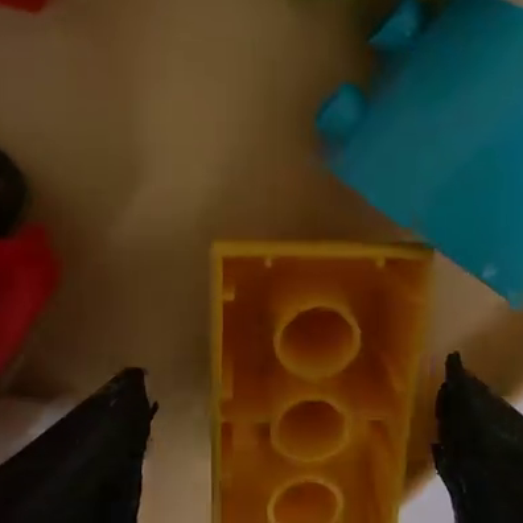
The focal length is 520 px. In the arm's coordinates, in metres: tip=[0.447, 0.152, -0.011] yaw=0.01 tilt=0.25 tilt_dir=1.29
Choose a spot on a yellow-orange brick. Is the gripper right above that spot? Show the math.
Yellow-orange brick: at (309, 391)
Spot straight below the gripper: (291, 398)
Gap right in the image ≈ 0.002 m
Gap up in the image ≈ 0.009 m
Image right, in the arm's axes = (cos(yaw), sin(yaw)) = (cos(0.01), sin(0.01)) = (1.000, 0.010)
Image up, in the arm's axes = (-sin(yaw), cos(yaw)) = (-0.010, 1.000)
Move = gap right × image right + gap up × image up = 0.002 × (1.000, 0.010) + 0.009 × (-0.010, 1.000) = (0.002, 0.009) m
Goal = tip + move = (0.447, 0.152) + (0.002, 0.009) = (0.449, 0.161) m
Length of the move = √(0.002² + 0.009²) = 0.009 m
Lined up (within 0.02 m)? 0.009 < 0.02, so yes
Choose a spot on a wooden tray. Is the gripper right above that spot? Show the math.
Wooden tray: at (159, 60)
Spot straight below the gripper: (291, 398)
Gap right in the image ≈ -0.021 m
Gap up in the image ≈ 0.060 m
Image right, in the arm's axes = (cos(yaw), sin(yaw)) = (cos(0.01), sin(0.01)) = (1.000, 0.010)
Image up, in the arm's axes = (-sin(yaw), cos(yaw)) = (-0.010, 1.000)
Move = gap right × image right + gap up × image up = -0.021 × (1.000, 0.010) + 0.060 × (-0.010, 1.000) = (-0.022, 0.060) m
Goal = tip + move = (0.447, 0.152) + (-0.022, 0.060) = (0.425, 0.212) m
Length of the move = √((-0.022)² + 0.060²) = 0.064 m
Lined up (within 0.02 m)? 0.064 ≥ 0.02, so no
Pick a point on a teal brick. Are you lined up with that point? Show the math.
Teal brick: at (509, 132)
Spot straight below the gripper: (291, 398)
Gap right in the image ≈ 0.027 m
Gap up in the image ≈ 0.049 m
Image right, in the arm's axes = (cos(yaw), sin(yaw)) = (cos(0.01), sin(0.01)) = (1.000, 0.010)
Image up, in the arm's axes = (-sin(yaw), cos(yaw)) = (-0.010, 1.000)
Move = gap right × image right + gap up × image up = 0.027 × (1.000, 0.010) + 0.049 × (-0.010, 1.000) = (0.027, 0.049) m
Goal = tip + move = (0.447, 0.152) + (0.027, 0.049) = (0.474, 0.201) m
Length of the move = √(0.027² + 0.049²) = 0.056 m
Lined up (within 0.02 m)? 0.056 ≥ 0.02, so no
